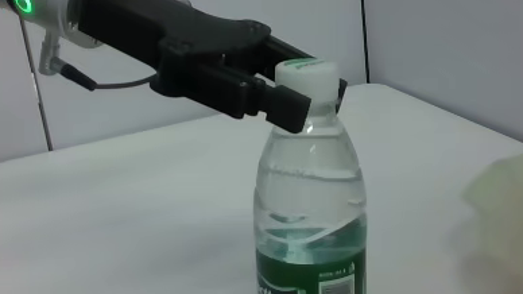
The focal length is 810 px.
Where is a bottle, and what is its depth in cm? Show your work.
Position in the image: (310, 193)
Edges: (255, 230), (365, 230)
Span in the image = 365 - 255 = 110 px
True span ≈ 5.8 cm
Depth = focal length * true span / span in the image = 810 * 5.8 / 110 = 42.7 cm
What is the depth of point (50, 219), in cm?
72.3
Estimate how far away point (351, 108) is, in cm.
93.6
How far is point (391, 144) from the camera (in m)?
0.808
